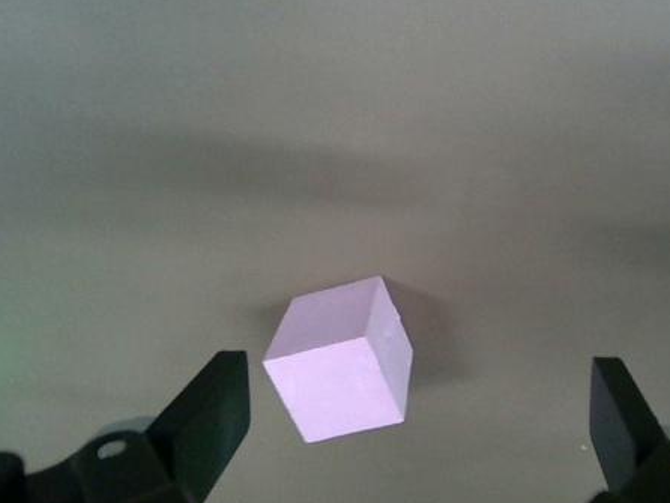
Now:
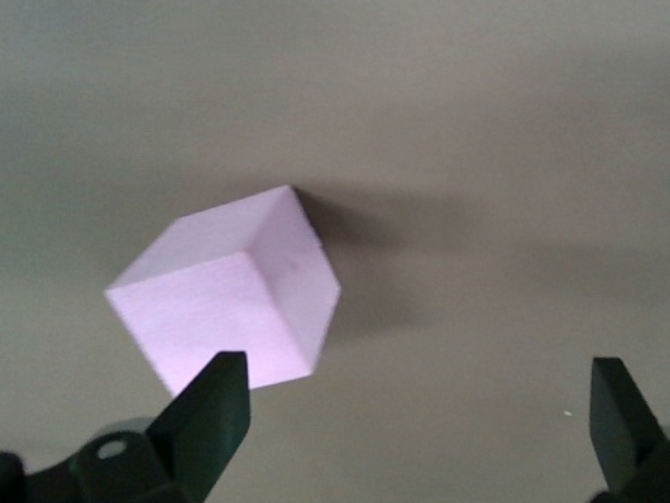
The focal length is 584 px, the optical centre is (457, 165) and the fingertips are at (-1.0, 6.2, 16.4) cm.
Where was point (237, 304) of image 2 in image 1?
[357, 374]
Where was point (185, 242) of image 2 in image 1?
[311, 323]
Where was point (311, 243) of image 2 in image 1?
[396, 319]
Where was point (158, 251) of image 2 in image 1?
[291, 329]
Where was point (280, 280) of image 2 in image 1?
[383, 353]
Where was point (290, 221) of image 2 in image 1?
[384, 306]
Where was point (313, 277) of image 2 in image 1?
[398, 345]
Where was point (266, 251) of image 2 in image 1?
[375, 333]
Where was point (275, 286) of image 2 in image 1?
[381, 358]
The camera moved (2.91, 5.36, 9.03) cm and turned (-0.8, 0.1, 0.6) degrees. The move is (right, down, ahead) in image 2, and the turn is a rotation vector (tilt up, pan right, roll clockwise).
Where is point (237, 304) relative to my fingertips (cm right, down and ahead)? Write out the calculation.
Match in image 1: (357, 374)
Lens distortion: small
Without the rotation = (357, 374) rotated by (0.8, -0.1, -0.6) degrees = (359, 366)
Parallax in x = 359 - 237 = 122 px
Pixels from centre = 359 - 457 = -98 px
Depth = (focal length × move right - pixels from centre × move ahead) / parallax = (584 × 2.91 - (-98) × 9.03) / 122 = (1699.44 - (-884.94)) / 122 = 2584.38 / 122 = 21.2 cm
Right of the camera = (x - centre x) × depth / focal length = (237 - 457) × 21.2 / 584 = -8.0 cm
Down from the camera = (y - centre y) × depth / focal length = (304 - 165) × 21.2 / 584 = 5.0 cm
Offset = (right, down, depth) - fingertips = (-8.0, 5.0, 21.2) - (-1.0, 6.2, 16.4) = (-7.0, -1.2, 4.8) cm
Is that point where the fingertips would close? no
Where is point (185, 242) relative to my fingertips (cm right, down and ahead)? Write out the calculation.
Match in image 1: (311, 323)
Lens distortion: small
Without the rotation = (311, 323) rotated by (0.8, -0.1, -0.6) degrees = (312, 316)
Parallax in x = 312 - 185 = 127 px
Pixels from centre = 312 - 457 = -145 px
Depth = (focal length × move right - pixels from centre × move ahead) / parallax = (584 × 2.91 - (-145) × 9.03) / 127 = (1699.44 - (-1309.35)) / 127 = 3008.79 / 127 = 23.7 cm
Right of the camera = (x - centre x) × depth / focal length = (185 - 457) × 23.7 / 584 = -11.0 cm
Down from the camera = (y - centre y) × depth / focal length = (242 - 165) × 23.7 / 584 = 3.1 cm
Offset = (right, down, depth) - fingertips = (-11.0, 3.1, 23.7) - (-1.0, 6.2, 16.4) = (-10.0, -3.1, 7.3) cm
Is that point where the fingertips would close? no
